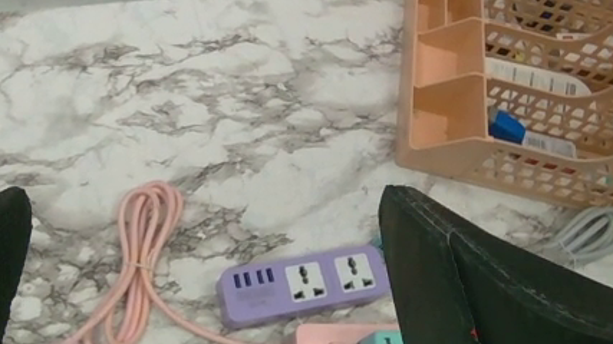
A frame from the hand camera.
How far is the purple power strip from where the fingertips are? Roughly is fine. 44 centimeters.
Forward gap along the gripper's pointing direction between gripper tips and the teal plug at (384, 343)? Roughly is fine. 11 centimeters.
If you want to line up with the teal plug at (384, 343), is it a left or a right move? Right.
